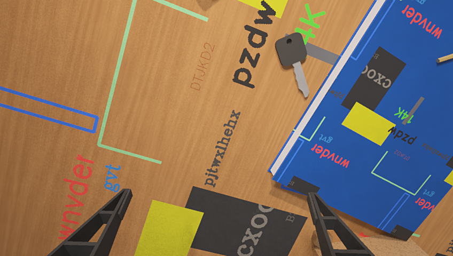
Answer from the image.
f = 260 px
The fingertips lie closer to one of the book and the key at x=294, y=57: the key.
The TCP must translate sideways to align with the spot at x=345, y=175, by 3.9 in to the right.
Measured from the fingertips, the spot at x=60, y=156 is 5.8 in away.
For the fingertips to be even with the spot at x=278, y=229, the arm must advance 2.4 in.
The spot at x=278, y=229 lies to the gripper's right.
